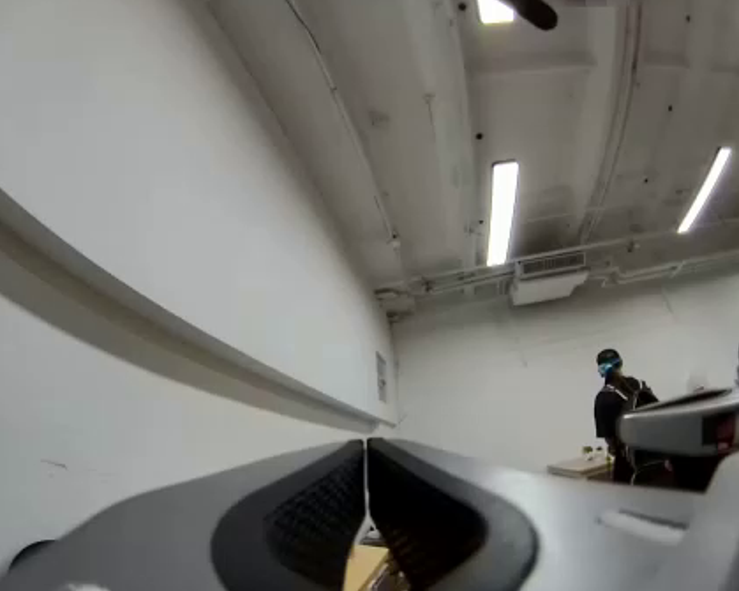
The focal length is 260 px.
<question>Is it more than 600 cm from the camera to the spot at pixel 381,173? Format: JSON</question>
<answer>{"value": false}</answer>
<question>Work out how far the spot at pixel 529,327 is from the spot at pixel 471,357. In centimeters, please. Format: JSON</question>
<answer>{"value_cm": 96.6}</answer>
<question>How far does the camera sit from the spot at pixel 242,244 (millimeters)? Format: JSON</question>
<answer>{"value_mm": 1112}</answer>
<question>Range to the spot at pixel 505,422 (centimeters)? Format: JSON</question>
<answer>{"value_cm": 297.8}</answer>
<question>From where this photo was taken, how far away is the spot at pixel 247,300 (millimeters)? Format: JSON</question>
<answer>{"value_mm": 1071}</answer>
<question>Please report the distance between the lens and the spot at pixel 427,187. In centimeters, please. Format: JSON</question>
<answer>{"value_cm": 247.9}</answer>
